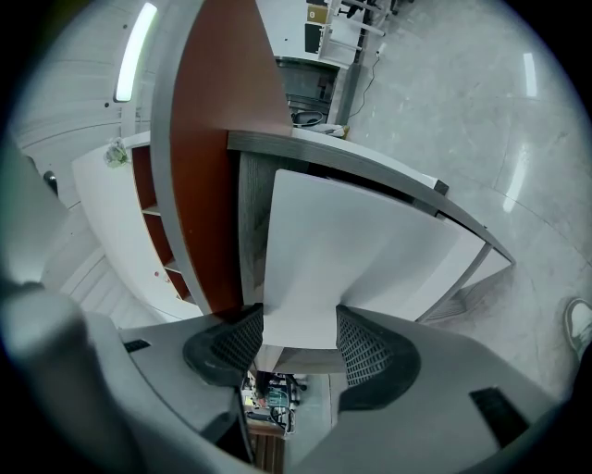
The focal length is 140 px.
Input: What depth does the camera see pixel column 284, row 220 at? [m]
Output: That's 0.071 meters.
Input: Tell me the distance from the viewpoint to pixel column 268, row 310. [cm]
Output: Depth: 10.1 centimeters.
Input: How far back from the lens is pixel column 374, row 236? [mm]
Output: The camera is 74 millimeters from pixel column 374, row 236.
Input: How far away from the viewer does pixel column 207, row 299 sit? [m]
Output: Roughly 0.078 meters.
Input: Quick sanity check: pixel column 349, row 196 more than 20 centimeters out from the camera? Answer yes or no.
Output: no
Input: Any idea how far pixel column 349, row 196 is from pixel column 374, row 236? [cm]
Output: I'd say 2.8 centimeters.
